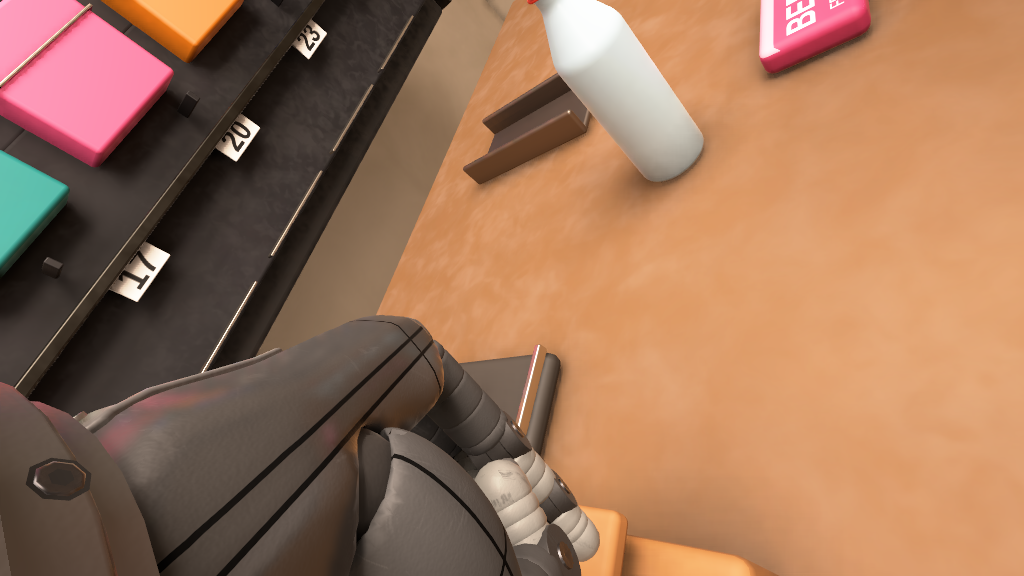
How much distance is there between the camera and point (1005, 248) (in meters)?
0.23

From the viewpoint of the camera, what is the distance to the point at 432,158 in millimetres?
2269

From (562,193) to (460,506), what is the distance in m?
0.46

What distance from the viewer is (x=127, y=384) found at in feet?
2.56

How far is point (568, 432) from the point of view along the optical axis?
0.35 metres

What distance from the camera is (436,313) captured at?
22.25 inches

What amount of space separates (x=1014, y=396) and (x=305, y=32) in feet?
4.01

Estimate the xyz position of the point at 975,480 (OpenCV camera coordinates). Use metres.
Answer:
(0.181, 0.075, 0.196)

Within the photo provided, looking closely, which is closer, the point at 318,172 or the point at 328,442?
the point at 328,442

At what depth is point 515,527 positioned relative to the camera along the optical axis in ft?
0.36

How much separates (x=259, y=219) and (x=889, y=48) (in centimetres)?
97.5

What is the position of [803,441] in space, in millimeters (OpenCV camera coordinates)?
(142, 75, 244)

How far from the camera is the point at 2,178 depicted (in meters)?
0.67

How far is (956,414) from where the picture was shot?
8.26 inches

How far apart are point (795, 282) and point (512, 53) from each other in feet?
2.35

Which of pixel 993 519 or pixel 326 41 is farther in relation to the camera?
pixel 326 41

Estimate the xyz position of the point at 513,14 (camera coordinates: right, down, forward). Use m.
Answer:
(0.003, -0.536, 0.980)

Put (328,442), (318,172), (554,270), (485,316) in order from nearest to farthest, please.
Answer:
(328,442) < (554,270) < (485,316) < (318,172)

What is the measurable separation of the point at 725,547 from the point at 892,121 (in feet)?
0.87

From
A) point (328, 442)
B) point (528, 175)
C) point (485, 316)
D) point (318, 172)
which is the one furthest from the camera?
point (318, 172)

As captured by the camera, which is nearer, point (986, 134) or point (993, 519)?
point (993, 519)

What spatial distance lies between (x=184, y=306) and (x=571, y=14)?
0.82 meters

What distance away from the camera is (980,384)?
0.687ft
